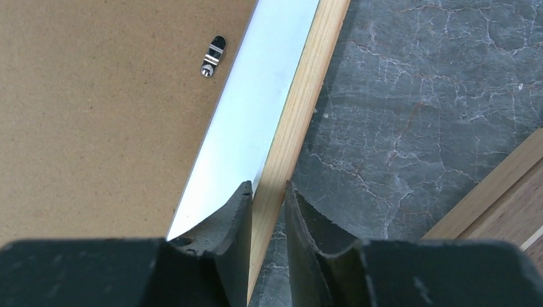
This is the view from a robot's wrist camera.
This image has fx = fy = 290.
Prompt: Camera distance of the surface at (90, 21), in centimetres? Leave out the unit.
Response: 16.7

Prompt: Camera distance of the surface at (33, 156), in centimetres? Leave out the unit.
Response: 16.9

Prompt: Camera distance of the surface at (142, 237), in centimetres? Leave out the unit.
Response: 17.1

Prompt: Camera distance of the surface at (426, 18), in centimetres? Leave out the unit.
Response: 16.6

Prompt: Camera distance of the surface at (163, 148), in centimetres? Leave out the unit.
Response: 16.9

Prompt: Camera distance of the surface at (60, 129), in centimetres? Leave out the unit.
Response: 16.8

